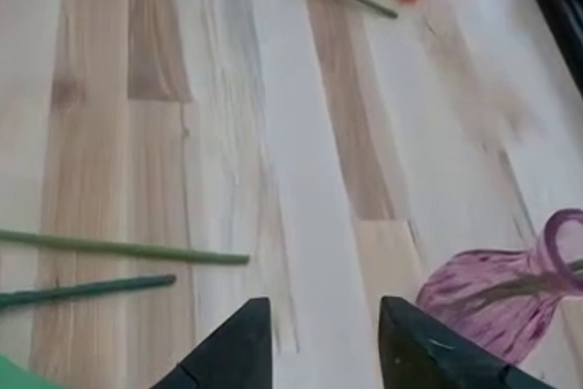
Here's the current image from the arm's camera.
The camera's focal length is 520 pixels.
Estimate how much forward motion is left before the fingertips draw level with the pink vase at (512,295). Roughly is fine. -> 0.11 metres
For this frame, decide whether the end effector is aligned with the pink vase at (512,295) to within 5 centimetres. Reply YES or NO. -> NO
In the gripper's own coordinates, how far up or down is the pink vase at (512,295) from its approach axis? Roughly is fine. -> down: 0.05 metres
